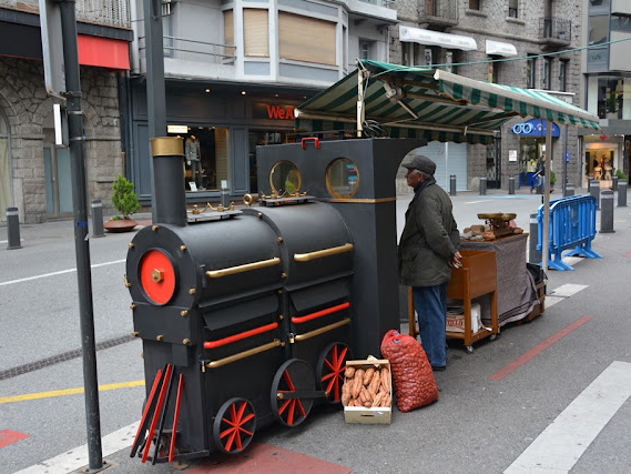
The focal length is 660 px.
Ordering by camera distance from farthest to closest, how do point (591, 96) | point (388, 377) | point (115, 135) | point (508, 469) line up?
point (591, 96), point (115, 135), point (388, 377), point (508, 469)

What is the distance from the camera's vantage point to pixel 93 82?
2100cm

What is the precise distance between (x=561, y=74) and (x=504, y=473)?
134 feet

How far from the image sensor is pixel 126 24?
20.9 meters

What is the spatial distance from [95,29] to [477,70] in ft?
71.1

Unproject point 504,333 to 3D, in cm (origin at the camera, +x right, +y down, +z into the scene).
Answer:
(206, 106, 718)

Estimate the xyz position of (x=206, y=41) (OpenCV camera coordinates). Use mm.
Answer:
(-3906, -7016, 23708)

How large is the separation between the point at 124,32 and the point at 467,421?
1884 centimetres

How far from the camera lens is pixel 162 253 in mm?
4067

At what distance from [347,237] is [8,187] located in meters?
17.3

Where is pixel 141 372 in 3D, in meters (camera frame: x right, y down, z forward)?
(-1.63, 1.27, 6.19)

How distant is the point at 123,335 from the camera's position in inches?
294

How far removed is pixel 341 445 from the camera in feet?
14.6

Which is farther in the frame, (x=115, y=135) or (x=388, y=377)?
(x=115, y=135)

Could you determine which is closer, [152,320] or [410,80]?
[152,320]

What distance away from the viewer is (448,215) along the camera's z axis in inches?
230

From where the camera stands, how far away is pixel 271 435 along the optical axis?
15.3 feet

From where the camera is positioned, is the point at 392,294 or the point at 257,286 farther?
the point at 392,294

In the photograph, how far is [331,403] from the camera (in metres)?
5.02

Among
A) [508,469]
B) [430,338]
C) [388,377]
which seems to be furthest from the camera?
[430,338]

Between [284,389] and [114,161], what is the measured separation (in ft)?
61.0

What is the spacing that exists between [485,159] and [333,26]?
14.3 meters

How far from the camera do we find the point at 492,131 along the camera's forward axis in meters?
9.95
